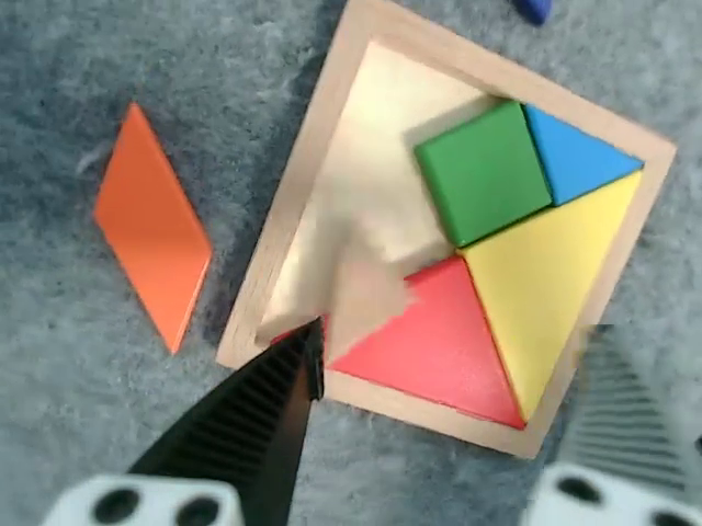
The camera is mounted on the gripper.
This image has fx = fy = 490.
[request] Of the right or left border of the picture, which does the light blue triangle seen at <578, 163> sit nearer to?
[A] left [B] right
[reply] [B] right
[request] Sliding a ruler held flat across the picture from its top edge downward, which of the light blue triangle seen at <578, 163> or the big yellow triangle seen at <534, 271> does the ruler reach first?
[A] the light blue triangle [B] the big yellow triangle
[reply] [A] the light blue triangle
